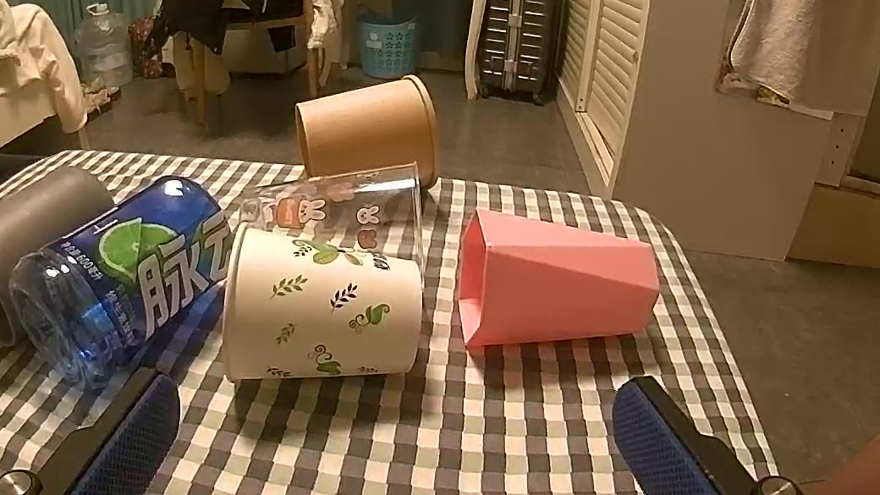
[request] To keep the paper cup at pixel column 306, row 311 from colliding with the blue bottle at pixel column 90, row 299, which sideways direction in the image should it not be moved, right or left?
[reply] left
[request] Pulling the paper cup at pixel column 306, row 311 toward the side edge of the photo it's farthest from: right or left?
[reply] right
